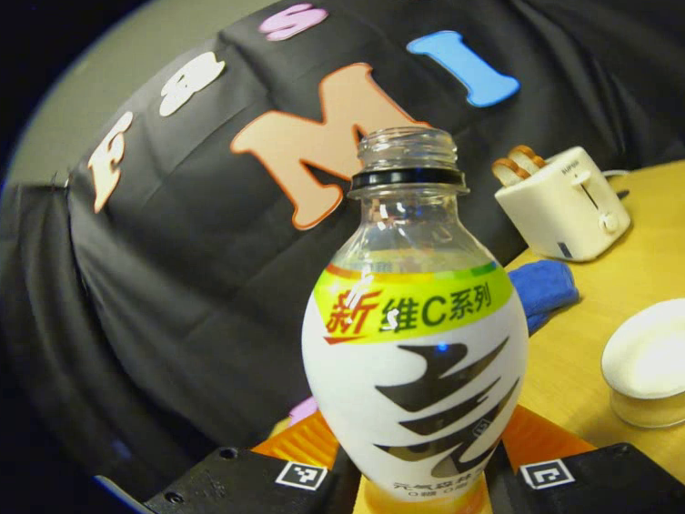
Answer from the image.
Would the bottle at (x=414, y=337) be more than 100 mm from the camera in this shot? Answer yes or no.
No.
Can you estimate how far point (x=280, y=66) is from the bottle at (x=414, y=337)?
862 mm.
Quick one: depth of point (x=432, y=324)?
60 mm.
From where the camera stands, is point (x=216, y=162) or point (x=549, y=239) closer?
Point (x=549, y=239).
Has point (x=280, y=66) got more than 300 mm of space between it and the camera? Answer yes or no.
Yes.
